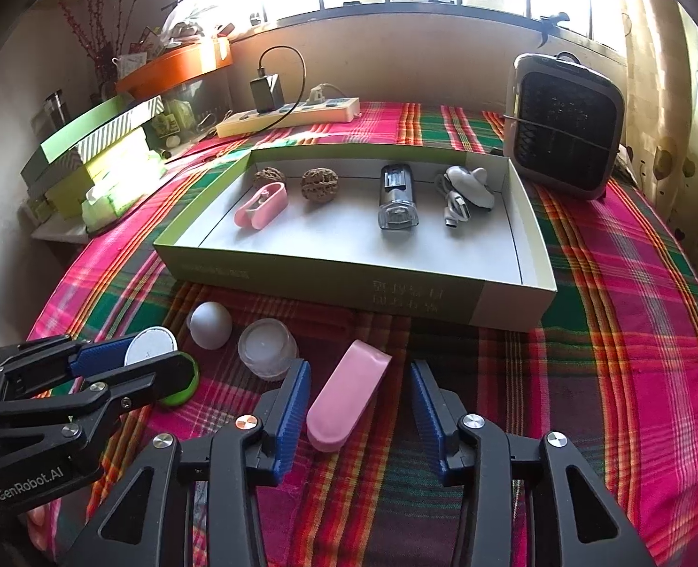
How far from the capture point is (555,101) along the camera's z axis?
0.539 feet

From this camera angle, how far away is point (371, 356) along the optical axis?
0.378ft

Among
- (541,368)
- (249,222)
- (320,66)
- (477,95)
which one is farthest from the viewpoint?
(320,66)

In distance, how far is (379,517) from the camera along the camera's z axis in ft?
0.286

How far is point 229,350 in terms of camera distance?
0.489ft

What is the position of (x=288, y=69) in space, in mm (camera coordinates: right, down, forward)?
(-137, -477, 506)

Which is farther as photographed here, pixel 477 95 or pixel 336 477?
pixel 477 95

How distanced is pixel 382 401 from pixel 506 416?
0.059 metres

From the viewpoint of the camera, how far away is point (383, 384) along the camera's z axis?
5.03 inches

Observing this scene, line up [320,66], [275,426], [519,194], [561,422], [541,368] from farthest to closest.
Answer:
[320,66] → [519,194] → [541,368] → [561,422] → [275,426]

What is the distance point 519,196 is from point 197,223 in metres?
0.243

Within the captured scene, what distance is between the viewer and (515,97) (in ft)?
0.624

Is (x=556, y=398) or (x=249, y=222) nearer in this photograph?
(x=556, y=398)

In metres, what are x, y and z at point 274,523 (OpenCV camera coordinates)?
(-0.032, 0.100, 0.088)

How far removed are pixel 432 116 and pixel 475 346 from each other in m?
0.399

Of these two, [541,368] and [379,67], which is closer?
[541,368]

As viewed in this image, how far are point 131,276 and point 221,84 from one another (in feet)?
1.844

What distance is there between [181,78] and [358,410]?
2.073 feet

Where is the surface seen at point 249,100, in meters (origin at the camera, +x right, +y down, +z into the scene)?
(-0.241, -0.442, 0.568)

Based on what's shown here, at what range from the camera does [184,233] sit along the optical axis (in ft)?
0.636

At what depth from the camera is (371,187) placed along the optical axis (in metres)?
0.238

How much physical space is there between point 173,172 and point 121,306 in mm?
275

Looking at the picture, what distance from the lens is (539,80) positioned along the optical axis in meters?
0.161
